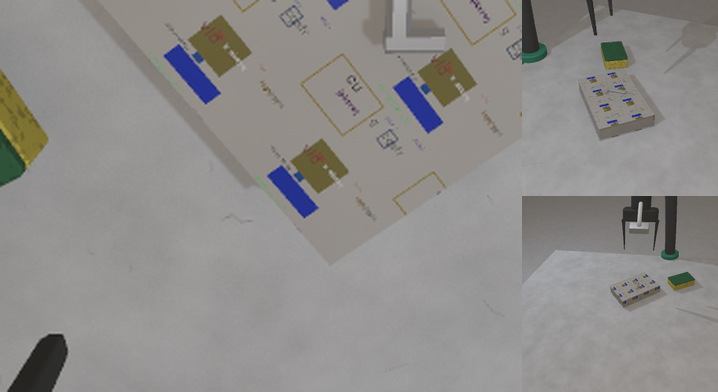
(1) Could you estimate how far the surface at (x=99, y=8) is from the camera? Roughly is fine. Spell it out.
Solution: three hundred nine millimetres
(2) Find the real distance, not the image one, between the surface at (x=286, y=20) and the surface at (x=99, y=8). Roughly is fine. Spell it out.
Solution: seventy-six millimetres
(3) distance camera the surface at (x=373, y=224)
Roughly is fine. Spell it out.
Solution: three hundred millimetres
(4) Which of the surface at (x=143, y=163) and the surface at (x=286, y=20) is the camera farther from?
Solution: the surface at (x=143, y=163)
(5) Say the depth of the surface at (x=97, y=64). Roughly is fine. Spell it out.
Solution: three hundred eighteen millimetres
